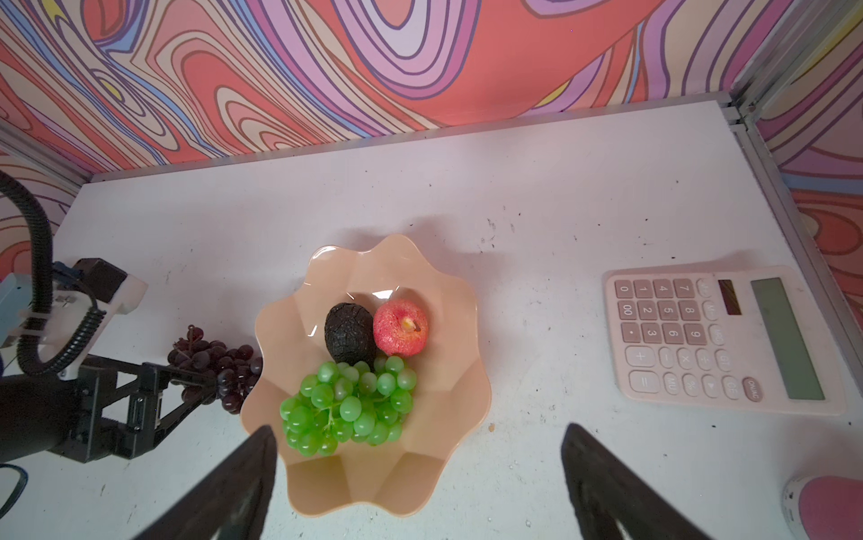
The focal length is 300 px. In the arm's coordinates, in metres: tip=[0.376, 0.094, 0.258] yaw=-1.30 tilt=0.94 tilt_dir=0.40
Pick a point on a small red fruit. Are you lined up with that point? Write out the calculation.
Small red fruit: at (400, 327)
Going straight down, the gripper lands at: (460, 437)
Gap right in the image ≈ -0.057 m
Gap up in the image ≈ 0.096 m
Image right, in the arm's axes = (cos(yaw), sin(yaw)) = (cos(-1.30), sin(-1.30)) = (0.267, -0.964)
Image up, in the arm's axes = (-sin(yaw), cos(yaw)) = (0.964, 0.267)
Move = gap right × image right + gap up × image up = -0.057 × (0.267, -0.964) + 0.096 × (0.964, 0.267) = (0.077, 0.081) m
New position = tip + move = (0.376, 0.094) + (0.077, 0.081) = (0.453, 0.175) m
Length of the move = √(0.077² + 0.081²) = 0.112 m
Lined up (within 0.02 m)? 0.112 ≥ 0.02, so no
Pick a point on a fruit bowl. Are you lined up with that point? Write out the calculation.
Fruit bowl: at (368, 476)
Going straight down, the gripper lands at: (460, 437)
Gap right in the image ≈ -0.091 m
Gap up in the image ≈ -0.032 m
Image right, in the arm's axes = (cos(yaw), sin(yaw)) = (cos(-1.30), sin(-1.30)) = (0.267, -0.964)
Image up, in the arm's axes = (-sin(yaw), cos(yaw)) = (0.964, 0.267)
Move = gap right × image right + gap up × image up = -0.091 × (0.267, -0.964) + (-0.032) × (0.964, 0.267) = (-0.055, 0.079) m
New position = tip + move = (0.376, 0.094) + (-0.055, 0.079) = (0.321, 0.173) m
Length of the move = √((-0.055)² + 0.079²) = 0.096 m
Lined up (within 0.02 m)? 0.096 ≥ 0.02, so no
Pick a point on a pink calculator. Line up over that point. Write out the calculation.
Pink calculator: at (719, 336)
Going straight down, the gripper lands at: (460, 437)
Gap right in the image ≈ 0.253 m
Gap up in the image ≈ 0.082 m
Image right, in the arm's axes = (cos(yaw), sin(yaw)) = (cos(-1.30), sin(-1.30)) = (0.267, -0.964)
Image up, in the arm's axes = (-sin(yaw), cos(yaw)) = (0.964, 0.267)
Move = gap right × image right + gap up × image up = 0.253 × (0.267, -0.964) + 0.082 × (0.964, 0.267) = (0.147, -0.222) m
New position = tip + move = (0.376, 0.094) + (0.147, -0.222) = (0.523, -0.128) m
Length of the move = √(0.147² + (-0.222)²) = 0.266 m
Lined up to begin with (within 0.02 m)? 0.266 ≥ 0.02, so no
